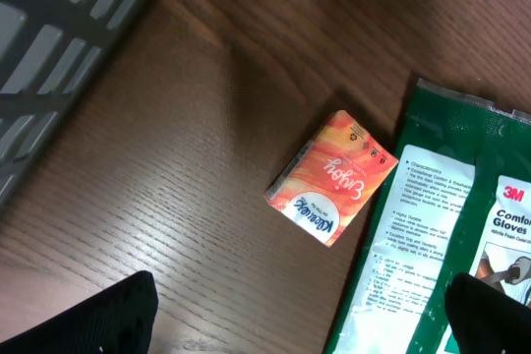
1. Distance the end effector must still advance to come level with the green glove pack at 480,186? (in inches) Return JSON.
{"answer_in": 4.8}
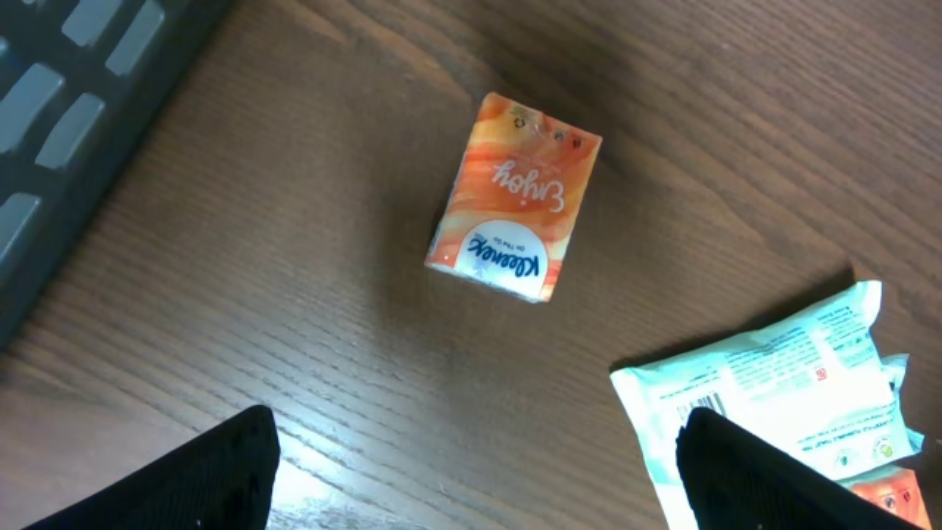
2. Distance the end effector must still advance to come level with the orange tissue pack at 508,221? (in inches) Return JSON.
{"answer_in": 4.3}
